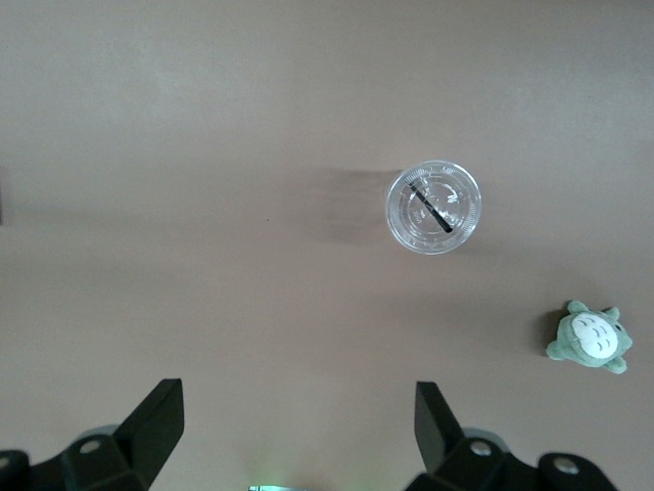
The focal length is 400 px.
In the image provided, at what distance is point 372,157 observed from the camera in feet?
1.759

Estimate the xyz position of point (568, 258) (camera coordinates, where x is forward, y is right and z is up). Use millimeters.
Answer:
(568, 346, -16)

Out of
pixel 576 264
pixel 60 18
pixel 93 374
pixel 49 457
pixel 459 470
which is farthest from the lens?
pixel 49 457

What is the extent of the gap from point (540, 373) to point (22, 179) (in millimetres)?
815

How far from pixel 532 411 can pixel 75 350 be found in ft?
2.406

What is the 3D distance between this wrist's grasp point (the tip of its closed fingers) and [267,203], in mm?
414

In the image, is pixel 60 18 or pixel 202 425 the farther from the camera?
pixel 202 425

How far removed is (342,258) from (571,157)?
34.1 centimetres

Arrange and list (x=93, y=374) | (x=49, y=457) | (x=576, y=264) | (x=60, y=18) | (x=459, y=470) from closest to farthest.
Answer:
(x=459, y=470)
(x=60, y=18)
(x=576, y=264)
(x=93, y=374)
(x=49, y=457)

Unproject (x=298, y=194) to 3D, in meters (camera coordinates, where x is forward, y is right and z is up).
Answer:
(0.549, -0.043, 0.072)

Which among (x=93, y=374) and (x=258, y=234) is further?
(x=93, y=374)

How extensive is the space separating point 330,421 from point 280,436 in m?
0.088

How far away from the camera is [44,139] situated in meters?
0.533

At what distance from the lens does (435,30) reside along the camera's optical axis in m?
0.496

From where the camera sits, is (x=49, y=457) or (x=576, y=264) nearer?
(x=576, y=264)

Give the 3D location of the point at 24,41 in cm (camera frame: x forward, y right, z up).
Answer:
(50.3, -39.1, 26.3)

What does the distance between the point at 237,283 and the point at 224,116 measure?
0.773 feet

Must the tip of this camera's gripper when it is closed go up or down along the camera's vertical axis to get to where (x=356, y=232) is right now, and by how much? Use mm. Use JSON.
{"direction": "up", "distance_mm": 80}

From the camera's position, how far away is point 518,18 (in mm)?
491

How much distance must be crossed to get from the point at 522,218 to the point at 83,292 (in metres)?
0.651

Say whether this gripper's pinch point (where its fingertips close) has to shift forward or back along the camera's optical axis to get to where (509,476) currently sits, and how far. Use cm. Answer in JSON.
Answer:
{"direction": "back", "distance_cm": 6.5}

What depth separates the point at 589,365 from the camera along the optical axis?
0.552 m

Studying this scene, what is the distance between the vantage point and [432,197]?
0.415 metres

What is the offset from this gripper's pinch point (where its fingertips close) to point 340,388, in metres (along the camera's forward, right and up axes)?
(0.461, 0.028, -0.163)

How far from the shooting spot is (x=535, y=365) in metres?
0.611

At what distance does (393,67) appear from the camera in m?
0.507

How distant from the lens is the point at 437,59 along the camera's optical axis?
0.505 metres
